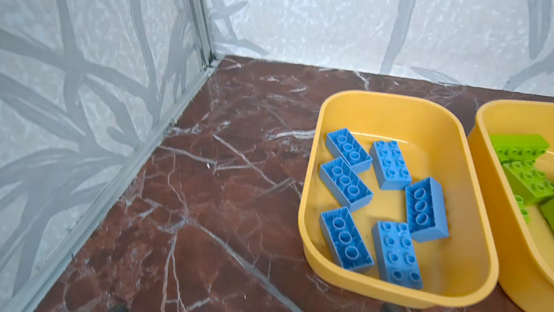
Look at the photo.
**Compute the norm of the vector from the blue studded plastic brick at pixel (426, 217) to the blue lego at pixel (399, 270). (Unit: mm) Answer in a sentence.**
The distance separating the blue studded plastic brick at pixel (426, 217) and the blue lego at pixel (399, 270) is roughly 71 millimetres.

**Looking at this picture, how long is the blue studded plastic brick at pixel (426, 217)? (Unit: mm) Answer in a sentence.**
Along its longest axis, the blue studded plastic brick at pixel (426, 217) measures 69 millimetres.

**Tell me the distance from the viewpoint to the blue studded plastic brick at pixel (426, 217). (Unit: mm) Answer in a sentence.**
In this image, the depth of the blue studded plastic brick at pixel (426, 217) is roughly 277 millimetres.

